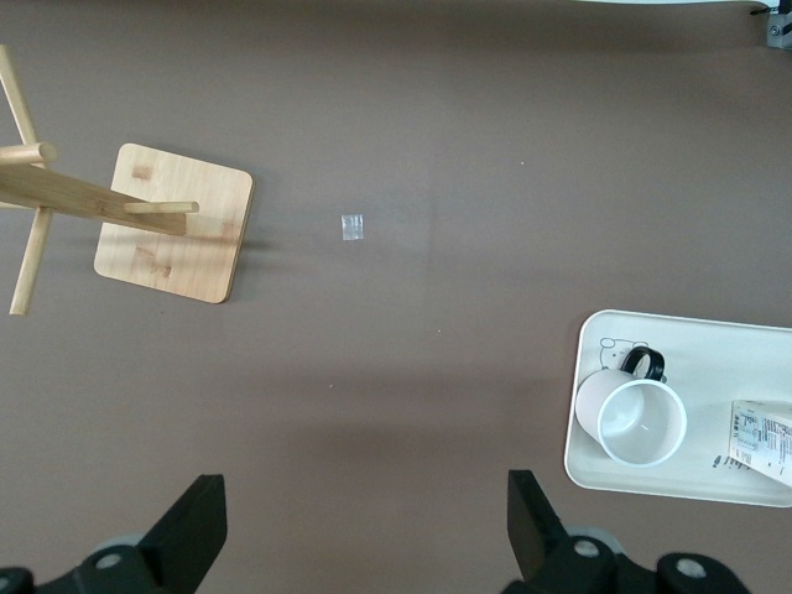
(1) Does the cup have a width larger than 20 centimetres? Reply YES or NO.
Solution: NO
(2) How far should the cup at pixel (634, 415) move left/right, up/down and forward/back, in the camera's frame, to reach where the tray at pixel (719, 361) is?
Solution: 10.4 centimetres right, 6.5 centimetres up and 0.2 centimetres back
